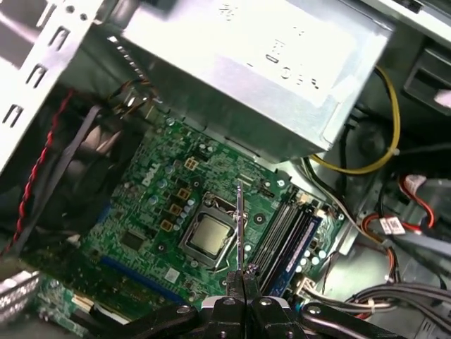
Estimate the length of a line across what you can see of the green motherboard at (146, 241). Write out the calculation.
Real span: about 17.8 cm
Opposite edges: (107, 308), (208, 137)
Span in pixels = sqrt((208 - 107)^2 + (308 - 137)^2) = 199 px
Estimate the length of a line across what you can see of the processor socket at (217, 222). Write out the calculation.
Real span: about 6.7 cm
Opposite edges: (198, 261), (228, 202)
Span in pixels = sqrt((228 - 198)^2 + (261 - 202)^2) = 66 px
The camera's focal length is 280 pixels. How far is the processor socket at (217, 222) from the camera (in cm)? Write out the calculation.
Distance = focal length * real span / span in pixels = 280 * 6.7 / 66 = 28.4 cm
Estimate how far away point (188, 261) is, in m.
0.289
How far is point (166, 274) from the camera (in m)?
0.288
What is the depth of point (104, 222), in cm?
28.7
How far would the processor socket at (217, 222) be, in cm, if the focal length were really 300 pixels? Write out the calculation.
Distance = focal length * real span / span in pixels = 300 * 6.7 / 66 = 30.5 cm
